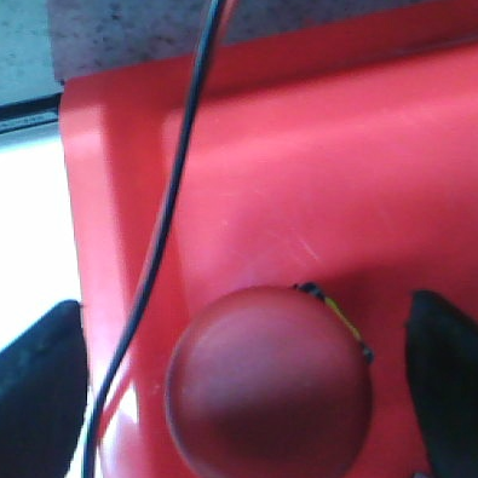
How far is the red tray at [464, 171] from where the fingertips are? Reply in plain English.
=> About 10.6 centimetres.
